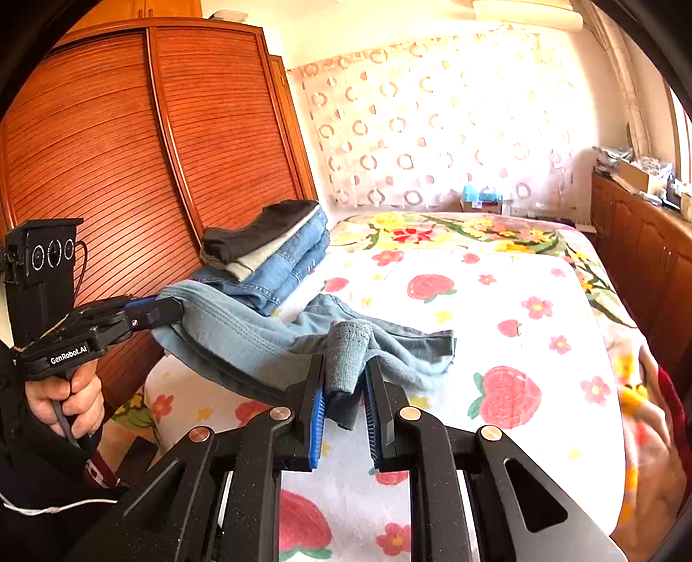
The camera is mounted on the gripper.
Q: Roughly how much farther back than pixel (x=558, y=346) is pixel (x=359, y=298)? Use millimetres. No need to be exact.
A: 189
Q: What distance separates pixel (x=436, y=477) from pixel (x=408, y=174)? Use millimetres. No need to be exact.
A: 2281
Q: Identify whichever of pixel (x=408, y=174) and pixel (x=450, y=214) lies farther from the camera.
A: pixel (x=408, y=174)
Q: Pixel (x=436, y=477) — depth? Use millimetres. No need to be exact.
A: 53
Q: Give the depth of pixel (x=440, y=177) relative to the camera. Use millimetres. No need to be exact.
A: 1895
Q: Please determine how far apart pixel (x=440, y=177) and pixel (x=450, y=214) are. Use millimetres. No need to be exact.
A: 700
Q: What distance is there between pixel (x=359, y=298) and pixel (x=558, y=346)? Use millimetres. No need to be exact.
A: 305
